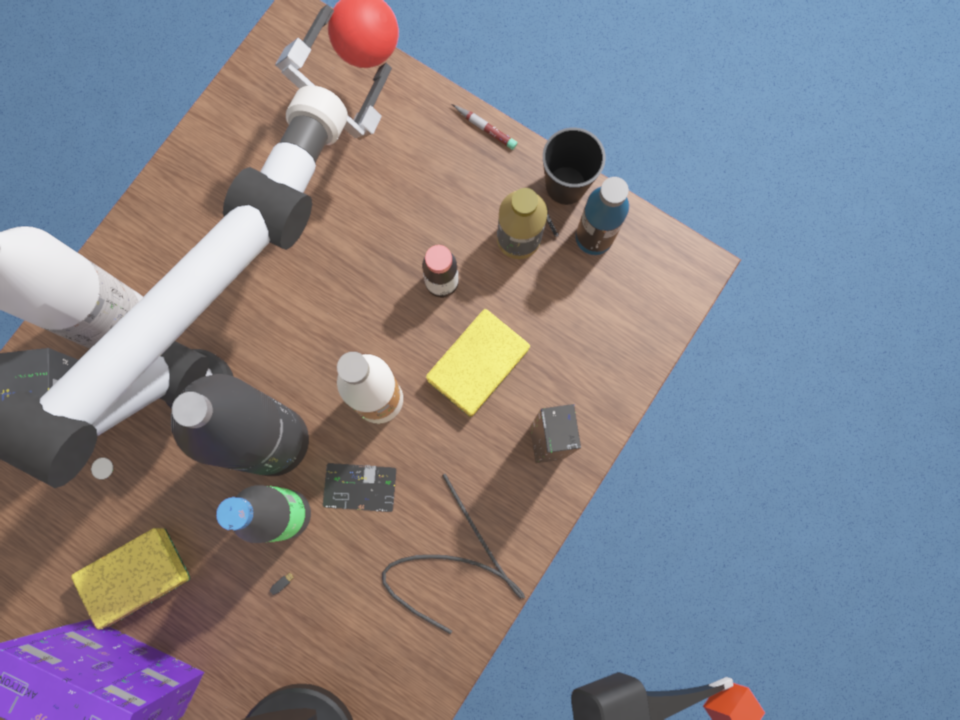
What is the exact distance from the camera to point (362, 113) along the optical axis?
0.98 m

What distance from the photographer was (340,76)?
1128 millimetres

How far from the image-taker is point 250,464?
2.826 ft

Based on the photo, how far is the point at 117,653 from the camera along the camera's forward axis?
0.92m

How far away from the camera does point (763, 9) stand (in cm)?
185.0

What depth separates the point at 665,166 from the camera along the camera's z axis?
178.1cm

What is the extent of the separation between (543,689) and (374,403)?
92.5cm

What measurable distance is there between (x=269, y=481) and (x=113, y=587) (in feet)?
0.68

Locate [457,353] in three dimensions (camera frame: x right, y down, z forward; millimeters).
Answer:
(-27, -8, 1029)

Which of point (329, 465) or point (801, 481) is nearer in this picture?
point (329, 465)

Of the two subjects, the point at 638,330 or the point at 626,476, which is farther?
the point at 626,476

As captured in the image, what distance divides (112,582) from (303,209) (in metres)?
0.49

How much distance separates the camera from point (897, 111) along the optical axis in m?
1.81

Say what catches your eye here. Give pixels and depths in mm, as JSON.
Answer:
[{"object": "coin", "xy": [102, 468], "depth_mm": 1029}, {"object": "block", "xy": [734, 705], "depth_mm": 804}]

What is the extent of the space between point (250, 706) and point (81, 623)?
215mm

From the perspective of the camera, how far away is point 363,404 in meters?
0.90

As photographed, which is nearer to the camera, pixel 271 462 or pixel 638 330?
pixel 271 462

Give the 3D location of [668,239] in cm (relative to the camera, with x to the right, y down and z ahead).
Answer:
(24.4, -15.6, 108.9)
